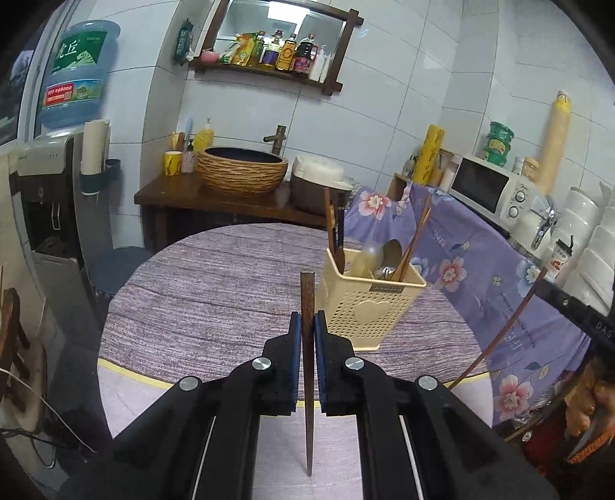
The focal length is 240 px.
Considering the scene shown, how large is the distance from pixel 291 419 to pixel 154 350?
210 millimetres

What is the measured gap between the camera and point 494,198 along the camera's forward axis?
2.483ft

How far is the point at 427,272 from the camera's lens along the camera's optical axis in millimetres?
973

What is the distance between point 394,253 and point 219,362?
0.977 ft

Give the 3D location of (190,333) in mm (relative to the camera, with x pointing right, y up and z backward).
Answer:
(-178, -114, -313)

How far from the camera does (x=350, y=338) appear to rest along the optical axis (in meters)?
0.351

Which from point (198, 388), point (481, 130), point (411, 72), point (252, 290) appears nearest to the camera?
point (198, 388)

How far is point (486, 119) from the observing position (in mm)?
818

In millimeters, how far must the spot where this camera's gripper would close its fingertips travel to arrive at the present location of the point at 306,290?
20

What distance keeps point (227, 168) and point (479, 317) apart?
1038 millimetres

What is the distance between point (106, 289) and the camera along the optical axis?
58.3cm

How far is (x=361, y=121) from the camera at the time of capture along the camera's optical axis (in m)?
1.121

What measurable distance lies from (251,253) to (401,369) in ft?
1.310

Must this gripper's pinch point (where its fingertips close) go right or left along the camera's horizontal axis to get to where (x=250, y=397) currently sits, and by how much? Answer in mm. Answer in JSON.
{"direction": "left", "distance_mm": 17}

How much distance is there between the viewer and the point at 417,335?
1.423 feet

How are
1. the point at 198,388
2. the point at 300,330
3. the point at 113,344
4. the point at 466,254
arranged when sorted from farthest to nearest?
the point at 466,254 → the point at 113,344 → the point at 300,330 → the point at 198,388

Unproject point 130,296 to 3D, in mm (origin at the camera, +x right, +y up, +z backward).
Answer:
(-308, -66, -322)

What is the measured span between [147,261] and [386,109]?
1346mm

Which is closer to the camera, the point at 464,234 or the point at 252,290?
the point at 252,290

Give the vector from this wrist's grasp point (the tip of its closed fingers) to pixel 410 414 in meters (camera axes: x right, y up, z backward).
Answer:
(0.033, -0.015, 0.073)

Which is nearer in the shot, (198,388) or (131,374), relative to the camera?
(198,388)

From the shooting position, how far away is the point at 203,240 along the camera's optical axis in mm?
530

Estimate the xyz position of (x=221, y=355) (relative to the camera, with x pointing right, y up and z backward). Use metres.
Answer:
(-0.123, -0.139, -0.300)

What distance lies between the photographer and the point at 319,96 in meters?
1.007

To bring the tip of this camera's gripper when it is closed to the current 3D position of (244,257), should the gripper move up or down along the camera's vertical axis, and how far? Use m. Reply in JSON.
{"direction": "up", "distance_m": 0.036}

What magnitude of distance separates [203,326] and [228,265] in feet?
0.562

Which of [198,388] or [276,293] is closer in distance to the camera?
[198,388]
